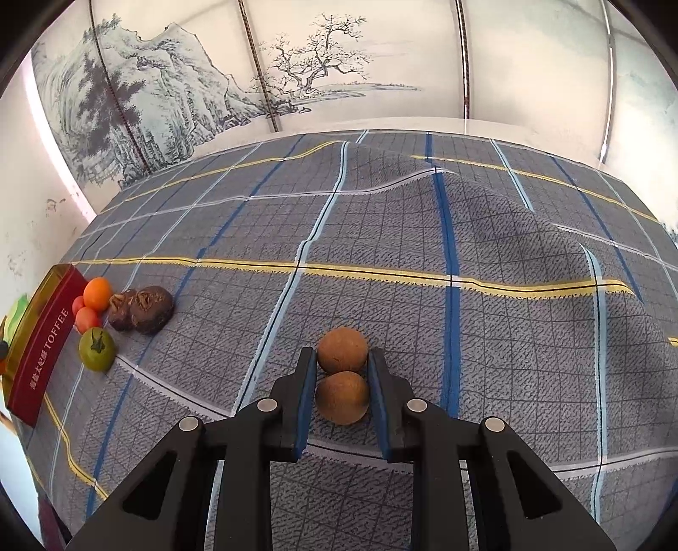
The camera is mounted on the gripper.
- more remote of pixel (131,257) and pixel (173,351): pixel (131,257)
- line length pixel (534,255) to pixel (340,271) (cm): 13.3
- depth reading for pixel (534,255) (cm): 13.5
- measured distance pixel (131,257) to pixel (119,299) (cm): 12.9
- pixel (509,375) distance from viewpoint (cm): 10.9
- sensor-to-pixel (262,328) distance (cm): 15.5
